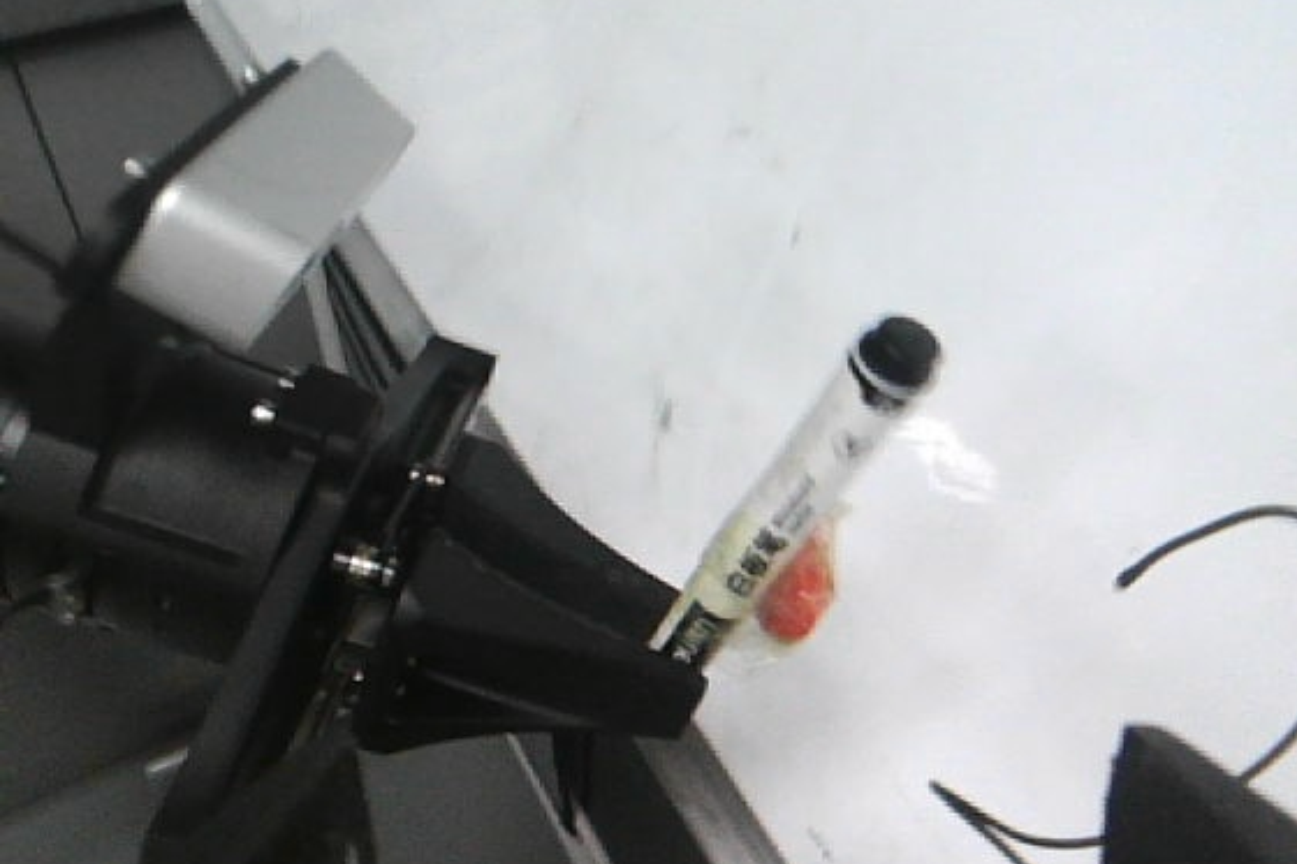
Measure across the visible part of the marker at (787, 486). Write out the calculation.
Actual size ≈ 1.4 cm
Endpoints: (767, 470), (823, 514)
Size in pixels = sqrt((823 - 767)^2 + (514 - 470)^2) = 71 px
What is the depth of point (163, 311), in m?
0.197
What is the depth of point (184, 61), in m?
0.842
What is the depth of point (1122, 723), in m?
0.276
